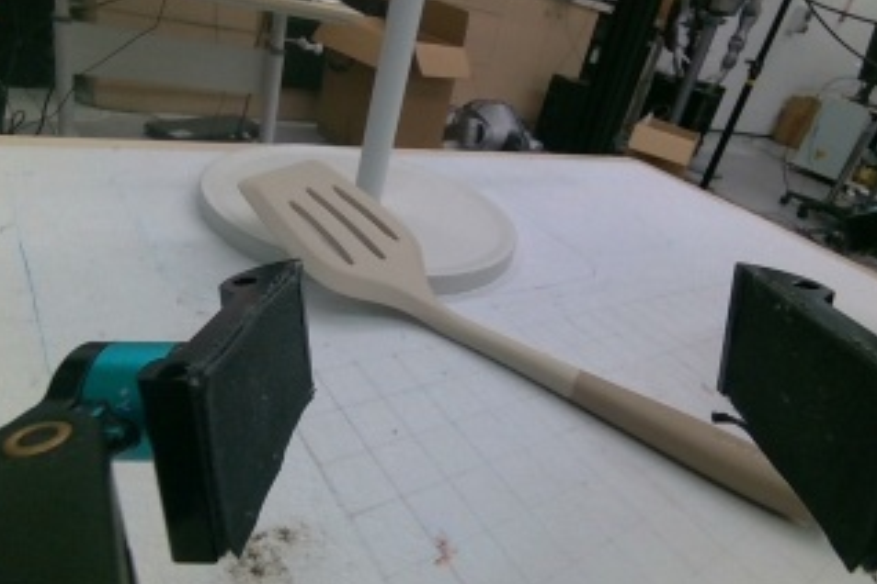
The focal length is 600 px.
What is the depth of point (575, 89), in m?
3.201
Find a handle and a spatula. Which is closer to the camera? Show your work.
Handle: pixel (690, 442), depth ≈ 25.4 cm
Spatula: pixel (357, 249), depth ≈ 31.2 cm
Comparison: 25.4 < 31.2
Answer: handle
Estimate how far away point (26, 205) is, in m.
0.315
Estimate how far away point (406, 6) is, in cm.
34.8
